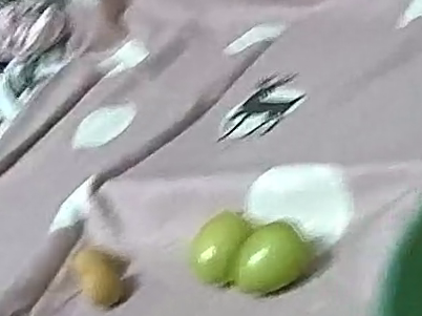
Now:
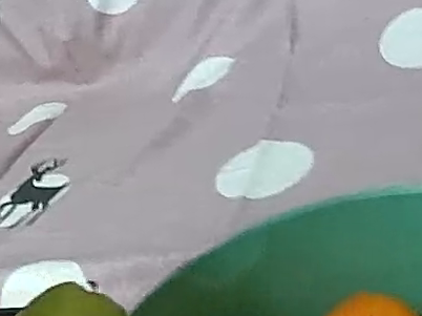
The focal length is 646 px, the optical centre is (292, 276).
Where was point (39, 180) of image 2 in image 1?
[269, 94]
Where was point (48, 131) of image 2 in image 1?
[269, 51]
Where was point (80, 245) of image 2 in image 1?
[325, 152]
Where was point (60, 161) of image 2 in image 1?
[289, 76]
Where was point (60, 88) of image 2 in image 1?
[278, 10]
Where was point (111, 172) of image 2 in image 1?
[345, 89]
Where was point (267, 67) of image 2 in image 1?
out of view
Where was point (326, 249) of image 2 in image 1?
out of view
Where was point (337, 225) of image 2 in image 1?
out of view
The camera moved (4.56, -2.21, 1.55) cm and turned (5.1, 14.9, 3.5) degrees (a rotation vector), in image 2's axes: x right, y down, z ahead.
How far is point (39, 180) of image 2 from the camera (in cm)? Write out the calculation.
Match in image 1: (269, 94)
Lens distortion: too large to triangulate
Estimated depth: about 51.5 cm
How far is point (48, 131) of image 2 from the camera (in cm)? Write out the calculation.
Match in image 1: (269, 51)
Lens distortion: too large to triangulate
Estimated depth: about 59.5 cm
